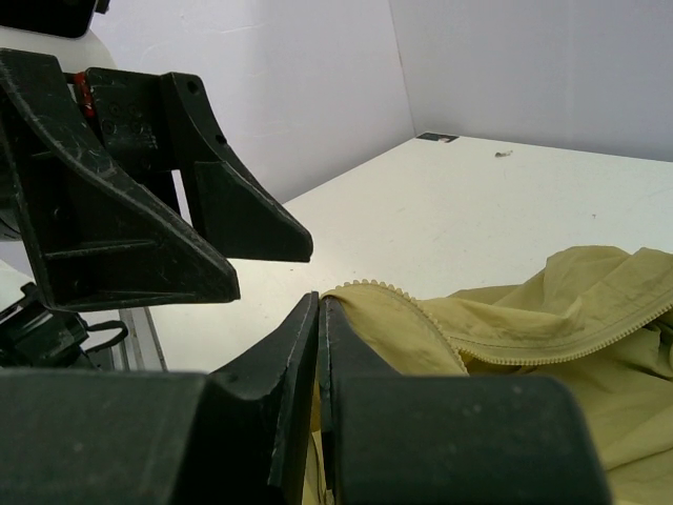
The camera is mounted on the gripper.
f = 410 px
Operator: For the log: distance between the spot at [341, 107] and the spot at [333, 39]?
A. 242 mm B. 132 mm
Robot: B.
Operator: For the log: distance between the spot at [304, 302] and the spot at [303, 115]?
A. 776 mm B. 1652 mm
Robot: A.
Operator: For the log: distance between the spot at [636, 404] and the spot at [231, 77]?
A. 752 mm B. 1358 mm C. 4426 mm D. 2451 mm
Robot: A.
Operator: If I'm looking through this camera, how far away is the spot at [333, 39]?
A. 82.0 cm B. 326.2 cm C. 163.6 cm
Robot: A.
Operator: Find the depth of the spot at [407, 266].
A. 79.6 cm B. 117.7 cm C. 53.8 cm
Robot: C.
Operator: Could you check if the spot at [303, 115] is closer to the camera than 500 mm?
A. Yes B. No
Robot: B.
